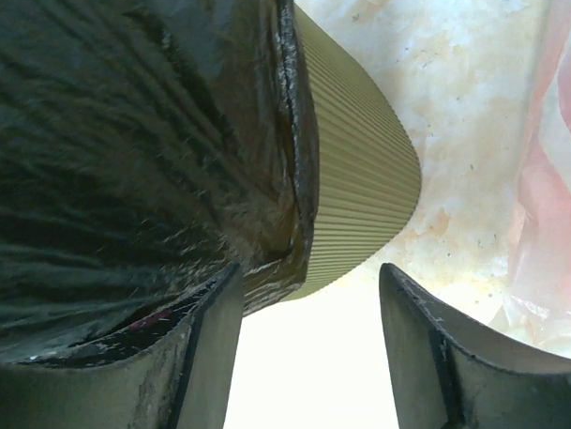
> Tell me how far into the scene point (x=433, y=27) sits, measured from the camera. Answer in cm.
31 cm.
> How far is point (x=480, y=274) from me, looking through this camera (cm)?
27 cm.
> For this image, determine the depth of point (x=409, y=47). Answer in cm.
32 cm.
> Can you tell me whether point (x=535, y=7) or point (x=555, y=115) is closer to the camera?
Point (x=555, y=115).
> how far is it point (x=555, y=115) to point (x=480, y=274)
Answer in cm.
17 cm.
> What is the distance between the camera and point (x=413, y=121) (cm)?
32 cm.
> I need to know if point (x=434, y=30) is closer than 20 cm to the camera. (Y/N)
N.
> How far is point (x=433, y=27) located from point (x=409, y=47) (cm)?
2 cm.
